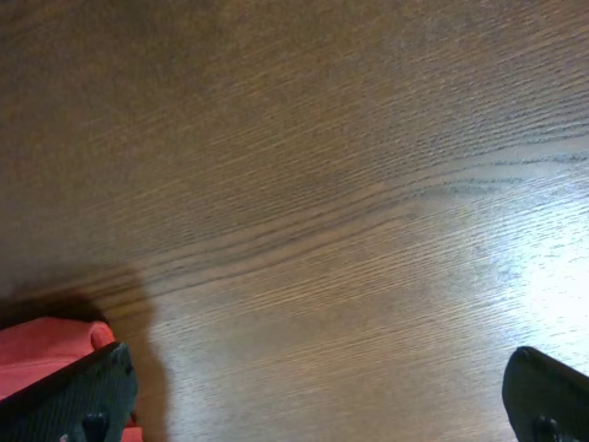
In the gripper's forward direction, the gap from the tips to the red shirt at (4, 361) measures 11.4 centimeters.
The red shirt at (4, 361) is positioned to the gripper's left.
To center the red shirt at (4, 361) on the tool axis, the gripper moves 19.7 centimeters left and 11.2 centimeters down.
